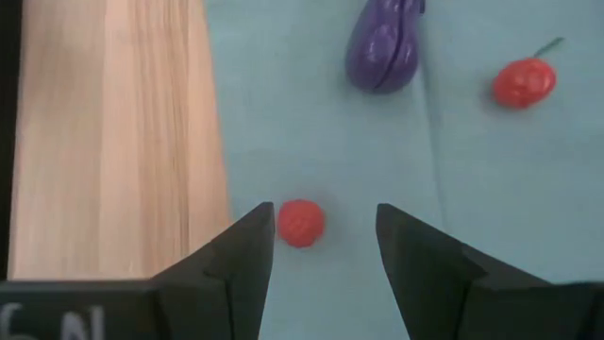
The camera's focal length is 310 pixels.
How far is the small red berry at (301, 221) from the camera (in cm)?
14.2
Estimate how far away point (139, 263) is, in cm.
15.2
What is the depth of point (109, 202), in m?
0.16
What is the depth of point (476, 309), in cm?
6.0
